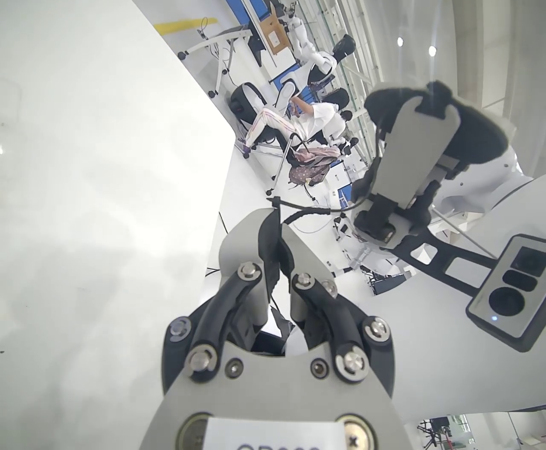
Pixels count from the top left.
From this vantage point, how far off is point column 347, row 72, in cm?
roughly 511.0 cm

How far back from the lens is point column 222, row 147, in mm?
roughly 510 mm

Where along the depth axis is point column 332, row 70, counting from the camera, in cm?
roughly 215.1 cm

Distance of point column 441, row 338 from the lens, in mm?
roughly 267 mm

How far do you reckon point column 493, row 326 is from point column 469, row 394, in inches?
roughly 8.8 in

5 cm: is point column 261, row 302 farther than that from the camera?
yep

